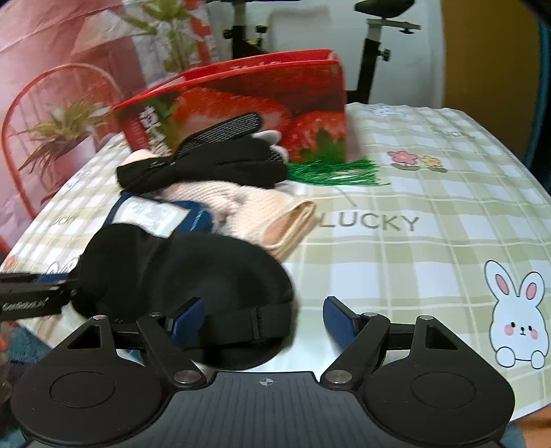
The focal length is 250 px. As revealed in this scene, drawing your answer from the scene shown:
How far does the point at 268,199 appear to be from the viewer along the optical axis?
216mm

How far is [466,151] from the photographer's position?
276mm

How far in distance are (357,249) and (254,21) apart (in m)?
1.450

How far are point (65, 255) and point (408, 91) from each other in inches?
54.81

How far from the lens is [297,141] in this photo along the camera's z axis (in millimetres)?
281

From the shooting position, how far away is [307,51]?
36.5cm

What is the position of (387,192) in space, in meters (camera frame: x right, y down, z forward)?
(0.127, -0.049, 0.238)

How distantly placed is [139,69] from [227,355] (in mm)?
890

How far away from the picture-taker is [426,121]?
36.6 centimetres

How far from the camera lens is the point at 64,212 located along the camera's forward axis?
374 millimetres

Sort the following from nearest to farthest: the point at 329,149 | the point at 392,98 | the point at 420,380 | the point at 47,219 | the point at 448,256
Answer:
the point at 420,380 → the point at 448,256 → the point at 329,149 → the point at 47,219 → the point at 392,98

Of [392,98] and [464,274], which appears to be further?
[392,98]

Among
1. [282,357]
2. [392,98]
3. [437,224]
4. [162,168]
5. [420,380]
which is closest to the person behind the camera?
[420,380]

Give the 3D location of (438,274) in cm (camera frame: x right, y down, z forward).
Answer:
(13.4, 2.5, 16.2)

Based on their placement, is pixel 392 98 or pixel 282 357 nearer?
pixel 282 357

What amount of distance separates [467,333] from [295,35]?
4.614ft

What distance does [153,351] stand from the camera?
0.067 metres

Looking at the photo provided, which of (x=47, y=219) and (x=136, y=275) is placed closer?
(x=136, y=275)

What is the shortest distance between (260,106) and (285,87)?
36 mm

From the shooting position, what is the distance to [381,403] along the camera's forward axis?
0.044 metres

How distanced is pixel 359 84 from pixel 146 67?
2.594 feet

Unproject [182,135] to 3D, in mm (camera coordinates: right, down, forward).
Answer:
(-105, -136, 303)

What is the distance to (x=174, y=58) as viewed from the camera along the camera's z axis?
2.390 ft
